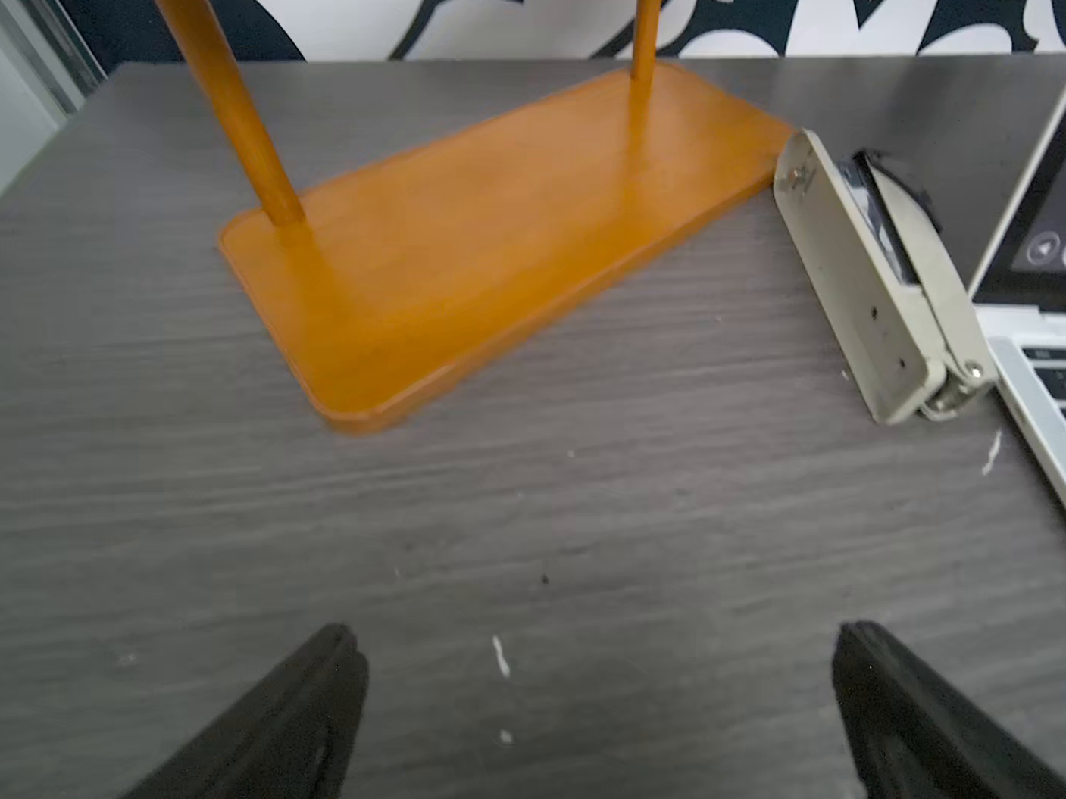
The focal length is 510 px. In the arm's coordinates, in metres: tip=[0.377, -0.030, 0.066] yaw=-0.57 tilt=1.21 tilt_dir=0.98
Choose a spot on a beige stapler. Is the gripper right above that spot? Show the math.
Beige stapler: at (880, 283)
Spot straight below the gripper: (583, 713)
Gap right in the picture ≈ 0.110 m
Gap up in the picture ≈ 0.124 m
Picture right, in the arm's axes = (cos(yaw), sin(yaw)) = (cos(-0.57), sin(-0.57)) = (0.842, -0.540)
Picture up, in the arm's axes = (-sin(yaw), cos(yaw)) = (0.540, 0.842)
Move = gap right * picture right + gap up * picture up = 0.110 * (0.842, -0.540) + 0.124 * (0.540, 0.842) = (0.160, 0.045) m
Target = tip + move = (0.377, -0.030) + (0.160, 0.045) = (0.537, 0.015) m
Length of the move = sqrt(0.160^2 + 0.045^2) = 0.166 m
Lined up (within 0.02 m)? 0.166 >= 0.02, so no
